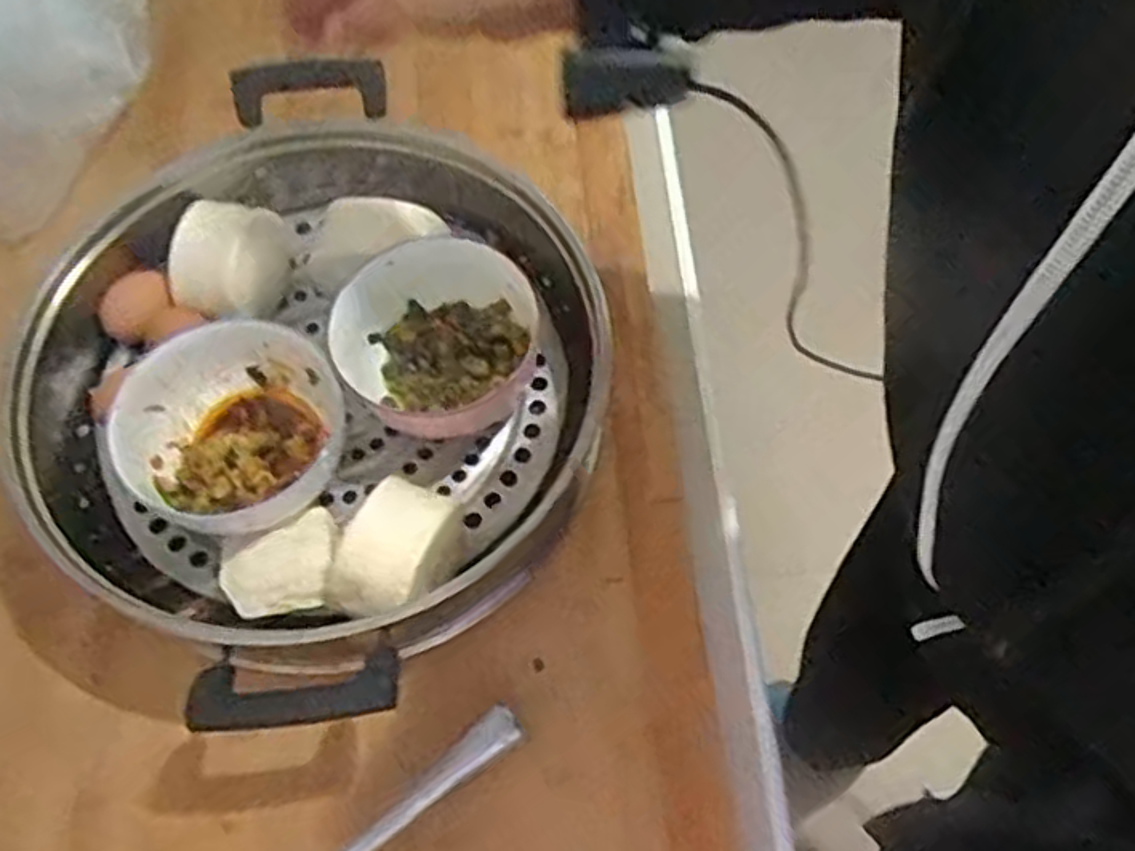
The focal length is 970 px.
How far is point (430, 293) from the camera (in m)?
0.628
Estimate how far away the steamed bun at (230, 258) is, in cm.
68.3
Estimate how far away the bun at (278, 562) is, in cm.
60.5
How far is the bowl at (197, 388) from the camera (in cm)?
62.3
